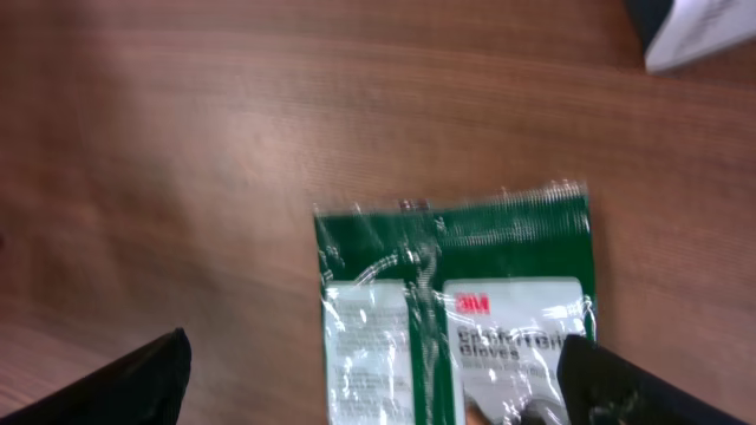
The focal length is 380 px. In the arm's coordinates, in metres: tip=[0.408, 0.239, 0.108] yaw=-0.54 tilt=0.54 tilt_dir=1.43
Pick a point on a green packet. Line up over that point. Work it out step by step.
Green packet: at (457, 283)
Spot straight below the gripper: (419, 294)
Offset right in the image ~ 0.018 m
Offset up in the image ~ 0.006 m
Image right, in the arm's axes = (cos(yaw), sin(yaw)) = (cos(-0.54), sin(-0.54)) = (0.858, -0.514)
Image up, in the arm's axes = (-sin(yaw), cos(yaw)) = (0.514, 0.858)
Move = offset right * image right + offset up * image up = 0.018 * (0.858, -0.514) + 0.006 * (0.514, 0.858) = (0.019, -0.004) m
New position = tip + move = (0.408, 0.239) + (0.019, -0.004) = (0.427, 0.235) m
Distance to move = sqrt(0.019**2 + (-0.004)**2) = 0.019 m
Already lined up (within 0.02 m)? 0.019 < 0.02, so yes
